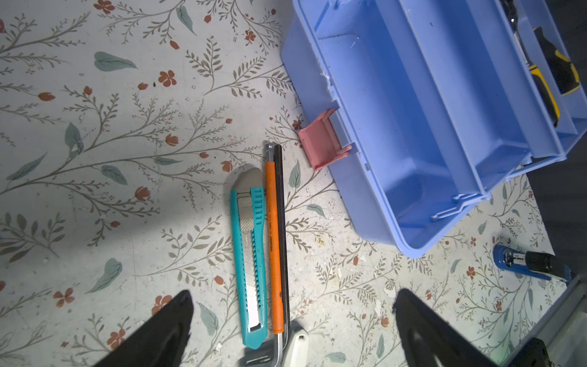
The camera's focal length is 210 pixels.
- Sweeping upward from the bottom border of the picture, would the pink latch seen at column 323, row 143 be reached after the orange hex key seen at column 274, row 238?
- Yes.
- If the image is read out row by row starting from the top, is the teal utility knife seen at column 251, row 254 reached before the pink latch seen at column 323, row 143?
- No.
